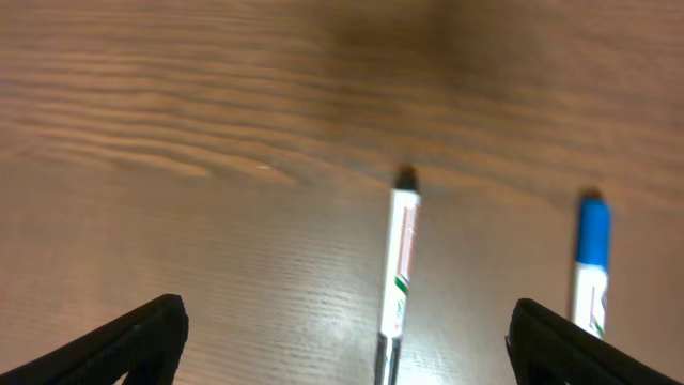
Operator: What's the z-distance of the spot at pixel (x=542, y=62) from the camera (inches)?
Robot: About 8.2 inches from the camera.
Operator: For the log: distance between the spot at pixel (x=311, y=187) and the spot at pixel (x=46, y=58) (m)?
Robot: Looks like 0.224 metres.
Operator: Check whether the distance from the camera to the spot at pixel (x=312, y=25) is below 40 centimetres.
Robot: Yep.
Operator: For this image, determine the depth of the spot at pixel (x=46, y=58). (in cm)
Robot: Looks like 25.7 centimetres.
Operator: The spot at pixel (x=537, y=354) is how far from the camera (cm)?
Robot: Approximately 8.1 centimetres.
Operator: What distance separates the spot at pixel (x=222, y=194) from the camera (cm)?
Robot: Estimated at 24.2 centimetres.
